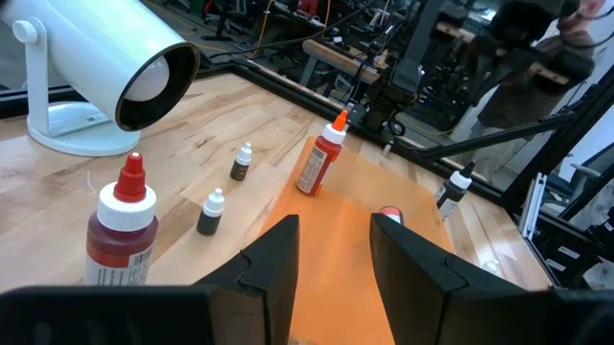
With depth measured from the camera, does `depth(the red bottle located at column 122, row 225) > depth(the orange-tipped bottle located at column 327, row 149)` hold?
A) no B) yes
A) no
Would a gripper entering from the left border of the photo reach the red bottle located at column 122, row 225 sooner than one entering from the right border?
A) no B) yes
B) yes
If the photo were rotated 90 degrees clockwise, would the orange-tipped bottle located at column 327, row 149 appear above or below the red bottle located at column 122, row 225?
A) below B) above
A) below
If the camera focused exactly on the orange-tipped bottle located at column 327, row 149, would the red bottle located at column 122, row 225 be blurred because it lies in front of the focus or behind the focus?
A) behind the focus B) in front of the focus
B) in front of the focus
